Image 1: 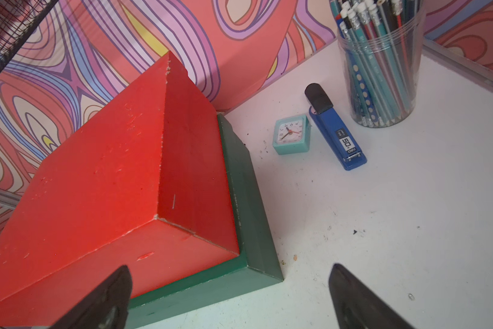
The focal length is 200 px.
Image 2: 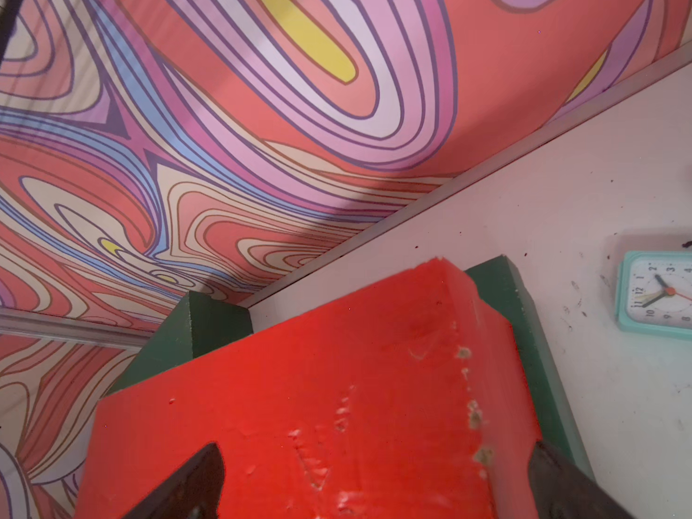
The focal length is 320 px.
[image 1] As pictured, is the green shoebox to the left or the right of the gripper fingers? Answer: Right
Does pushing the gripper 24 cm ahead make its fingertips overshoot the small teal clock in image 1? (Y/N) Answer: N
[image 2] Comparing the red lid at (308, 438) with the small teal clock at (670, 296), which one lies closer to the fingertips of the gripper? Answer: The red lid
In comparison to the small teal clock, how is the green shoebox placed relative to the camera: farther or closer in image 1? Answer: Closer
